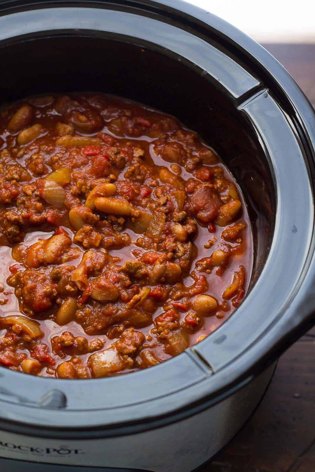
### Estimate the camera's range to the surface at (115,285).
roughly 521mm

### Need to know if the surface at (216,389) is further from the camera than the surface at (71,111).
no

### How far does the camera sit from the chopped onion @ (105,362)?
roughly 493mm

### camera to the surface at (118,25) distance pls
roughly 548mm

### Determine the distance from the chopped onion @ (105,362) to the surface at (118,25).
roughly 240mm

